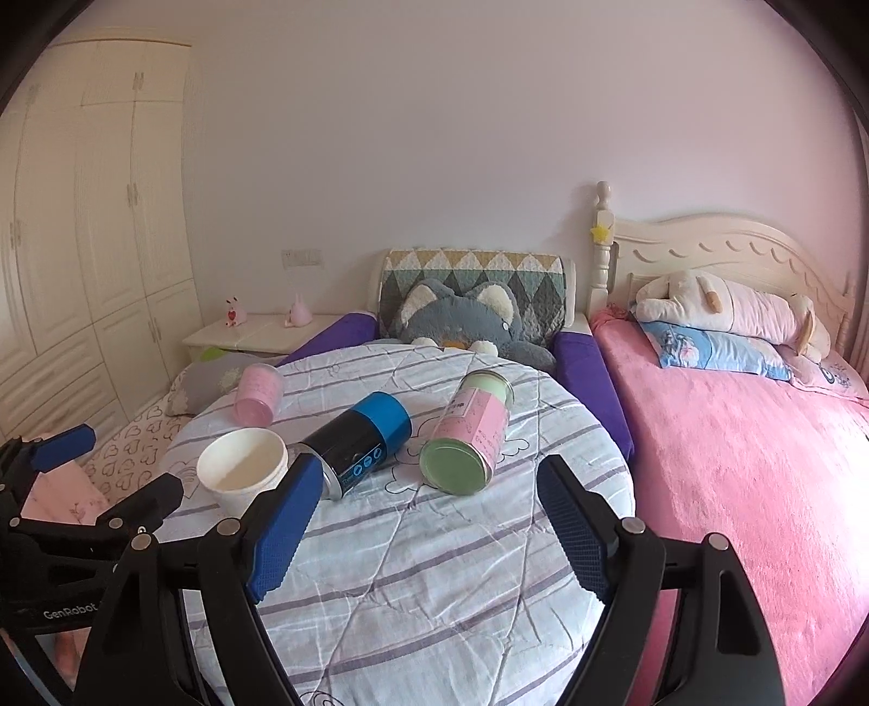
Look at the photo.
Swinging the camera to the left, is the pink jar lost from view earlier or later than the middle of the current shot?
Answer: later
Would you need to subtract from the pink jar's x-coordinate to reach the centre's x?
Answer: no
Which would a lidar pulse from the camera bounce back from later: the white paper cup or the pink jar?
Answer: the pink jar
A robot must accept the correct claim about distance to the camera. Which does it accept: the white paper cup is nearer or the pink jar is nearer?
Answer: the white paper cup is nearer
